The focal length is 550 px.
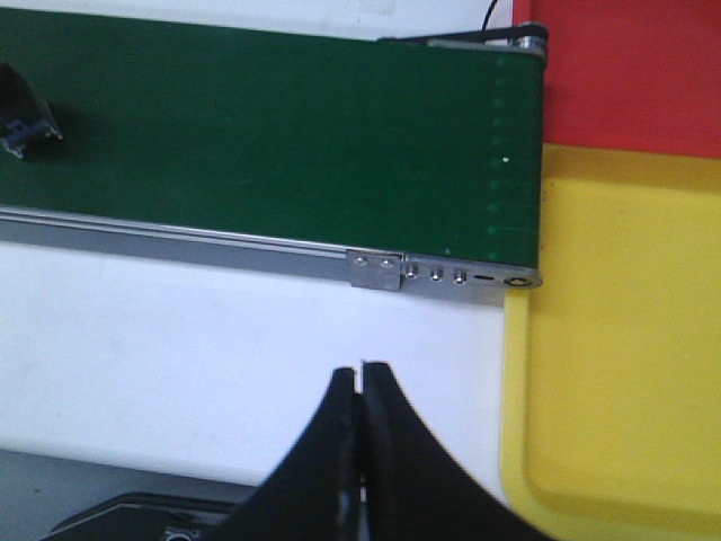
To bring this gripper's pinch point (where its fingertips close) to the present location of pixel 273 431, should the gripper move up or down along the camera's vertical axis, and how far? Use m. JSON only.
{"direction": "down", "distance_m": 0.079}

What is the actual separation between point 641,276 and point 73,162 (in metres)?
0.377

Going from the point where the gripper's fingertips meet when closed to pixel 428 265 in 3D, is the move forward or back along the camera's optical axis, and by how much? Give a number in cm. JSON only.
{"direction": "forward", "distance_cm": 20.4}

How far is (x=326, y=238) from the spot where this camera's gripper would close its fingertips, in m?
0.214

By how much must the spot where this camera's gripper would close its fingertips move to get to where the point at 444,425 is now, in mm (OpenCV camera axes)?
(52, 74, 235)

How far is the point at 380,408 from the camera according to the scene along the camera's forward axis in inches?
3.70

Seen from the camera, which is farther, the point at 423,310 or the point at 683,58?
the point at 683,58

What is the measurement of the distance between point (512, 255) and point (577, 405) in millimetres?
112

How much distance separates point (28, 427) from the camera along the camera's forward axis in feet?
1.176

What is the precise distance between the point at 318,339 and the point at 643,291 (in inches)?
8.75

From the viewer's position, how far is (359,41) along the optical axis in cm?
36.9

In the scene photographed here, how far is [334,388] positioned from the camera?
0.330 feet

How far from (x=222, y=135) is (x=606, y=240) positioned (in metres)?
0.270

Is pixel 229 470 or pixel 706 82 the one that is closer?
pixel 229 470

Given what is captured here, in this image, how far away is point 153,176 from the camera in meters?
0.340

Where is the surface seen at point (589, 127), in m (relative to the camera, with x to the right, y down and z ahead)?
(0.175, -0.097, 0.421)

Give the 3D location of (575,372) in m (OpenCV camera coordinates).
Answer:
(0.141, 0.074, 0.360)

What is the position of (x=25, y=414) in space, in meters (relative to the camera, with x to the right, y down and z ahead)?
(-0.214, 0.101, 0.362)

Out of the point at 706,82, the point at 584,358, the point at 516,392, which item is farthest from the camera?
the point at 706,82

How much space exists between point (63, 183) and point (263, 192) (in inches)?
4.79

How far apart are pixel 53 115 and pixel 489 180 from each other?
277 millimetres

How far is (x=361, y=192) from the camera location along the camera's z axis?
333 millimetres

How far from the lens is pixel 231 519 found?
66mm

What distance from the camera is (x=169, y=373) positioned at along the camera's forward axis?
0.369 m

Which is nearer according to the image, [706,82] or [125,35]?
[125,35]

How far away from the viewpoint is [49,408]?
362mm

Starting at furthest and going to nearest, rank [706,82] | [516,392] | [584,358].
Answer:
[706,82], [584,358], [516,392]
